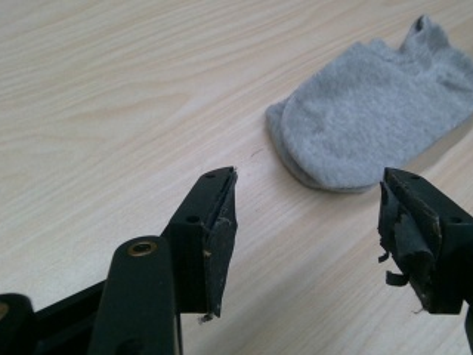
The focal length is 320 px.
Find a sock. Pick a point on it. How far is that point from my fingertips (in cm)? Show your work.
Where the fingertips would meet: pixel (309, 198), depth ~ 11.4 cm
Sock: pixel (379, 122), depth ~ 19.1 cm
Ahead = object depth - fingertip depth = 19.1 - 11.4 = 7.7 cm
Right of the fingertips ~ 4.8 cm
Down from the fingertips ~ -4.1 cm
Straight-line distance = sqrt(ahead**2 + right**2 + down**2) = sqrt(7.7**2 + 4.8**2 + (-4.1)**2) = 10.0 cm
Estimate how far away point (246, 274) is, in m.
0.147
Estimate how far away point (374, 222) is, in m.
0.169
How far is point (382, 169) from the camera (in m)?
0.180
